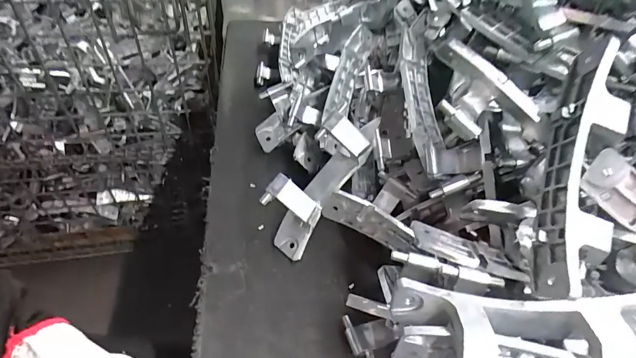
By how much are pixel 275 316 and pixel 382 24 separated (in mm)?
342

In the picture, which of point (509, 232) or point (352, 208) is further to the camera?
point (352, 208)

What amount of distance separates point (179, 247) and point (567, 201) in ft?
3.107

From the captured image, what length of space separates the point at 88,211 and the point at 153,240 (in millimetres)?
177

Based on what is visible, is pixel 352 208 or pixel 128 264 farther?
pixel 128 264

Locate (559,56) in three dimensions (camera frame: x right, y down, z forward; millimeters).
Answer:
(182, -92, 288)

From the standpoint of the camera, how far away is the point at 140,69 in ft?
2.198

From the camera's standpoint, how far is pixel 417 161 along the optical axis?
0.330 m

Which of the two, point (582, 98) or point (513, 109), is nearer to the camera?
point (582, 98)

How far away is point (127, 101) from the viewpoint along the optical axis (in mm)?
667

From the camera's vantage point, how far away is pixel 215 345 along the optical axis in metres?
0.290

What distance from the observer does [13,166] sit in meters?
0.735

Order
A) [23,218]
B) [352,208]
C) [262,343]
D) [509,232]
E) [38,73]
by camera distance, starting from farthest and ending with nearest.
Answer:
[23,218] → [38,73] → [352,208] → [262,343] → [509,232]

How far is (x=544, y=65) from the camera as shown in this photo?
0.982 feet

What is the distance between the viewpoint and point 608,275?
254 mm

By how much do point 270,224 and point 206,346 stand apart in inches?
4.53

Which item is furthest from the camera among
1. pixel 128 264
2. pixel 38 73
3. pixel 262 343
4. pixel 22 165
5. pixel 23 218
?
pixel 128 264

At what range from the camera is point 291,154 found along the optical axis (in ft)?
1.318

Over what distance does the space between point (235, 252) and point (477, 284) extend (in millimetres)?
205

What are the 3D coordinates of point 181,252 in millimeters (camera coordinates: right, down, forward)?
(-359, 194, 1005)

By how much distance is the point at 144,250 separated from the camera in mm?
999

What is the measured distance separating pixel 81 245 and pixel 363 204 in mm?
909

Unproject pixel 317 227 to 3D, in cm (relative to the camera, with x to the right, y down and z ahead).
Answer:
(-0.1, 4.4, 34.6)
